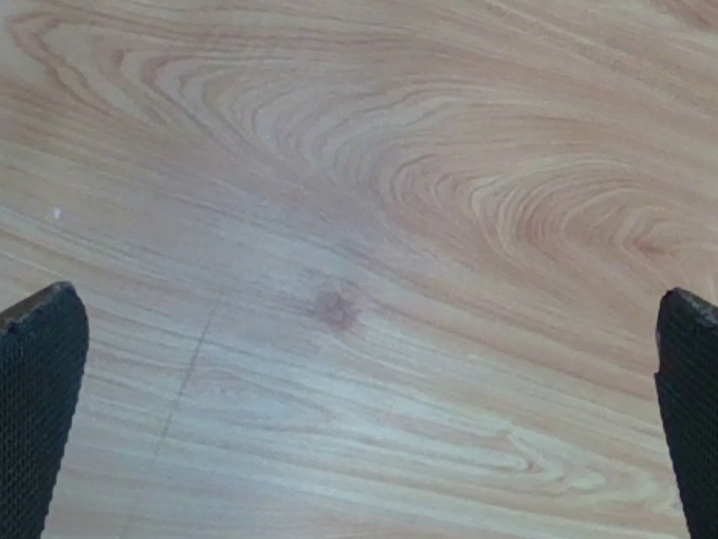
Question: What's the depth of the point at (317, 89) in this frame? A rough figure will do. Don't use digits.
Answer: three hundred eighteen millimetres

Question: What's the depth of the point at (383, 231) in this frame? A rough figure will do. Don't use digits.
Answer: three hundred thirty-five millimetres

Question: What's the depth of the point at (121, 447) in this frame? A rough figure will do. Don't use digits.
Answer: three hundred sixteen millimetres

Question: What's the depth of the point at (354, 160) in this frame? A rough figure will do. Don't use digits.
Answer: three hundred twenty-seven millimetres

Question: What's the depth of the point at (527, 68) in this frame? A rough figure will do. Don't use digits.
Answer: three hundred forty-five millimetres

